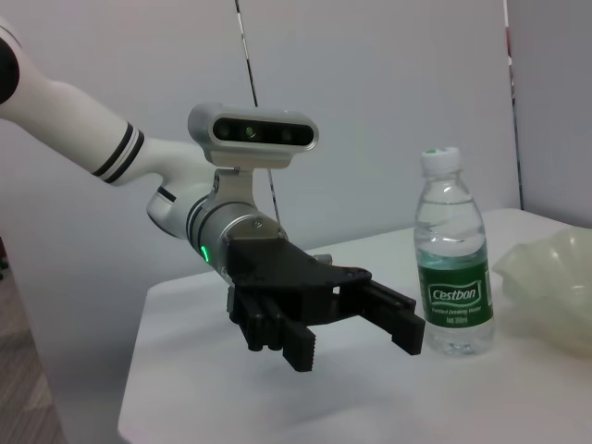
Measured from the camera, the farther of the fruit plate at x=555, y=282 and the spot at pixel x=484, y=144 is the spot at pixel x=484, y=144.
The picture puts the spot at pixel x=572, y=26 at a depth of 0.730 meters.
The spot at pixel x=484, y=144 and the fruit plate at x=555, y=282 sit about 0.400 meters from each other.
The distance from the spot at pixel x=273, y=65 to the spot at pixel x=86, y=58 is 0.260 meters.
The estimated distance from the spot at pixel x=92, y=159 to the spot at pixel x=79, y=69 is 0.327 meters.
The picture puts the spot at pixel x=92, y=159 at a depth of 0.521 meters.
